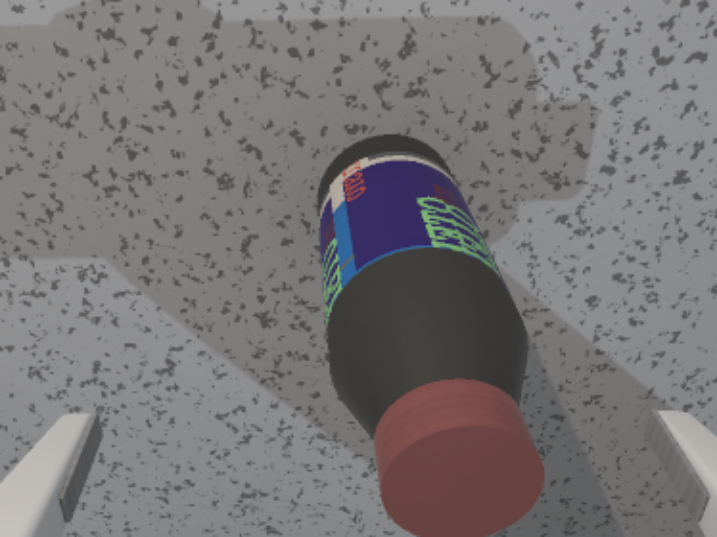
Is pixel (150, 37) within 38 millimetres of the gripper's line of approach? No.
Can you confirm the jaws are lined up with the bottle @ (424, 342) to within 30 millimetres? Yes.
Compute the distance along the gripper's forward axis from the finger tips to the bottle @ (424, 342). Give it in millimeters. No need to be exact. 13
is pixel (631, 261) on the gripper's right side Yes.
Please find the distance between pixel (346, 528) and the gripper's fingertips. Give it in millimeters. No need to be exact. 202
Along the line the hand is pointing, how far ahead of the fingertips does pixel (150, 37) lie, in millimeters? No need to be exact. 112
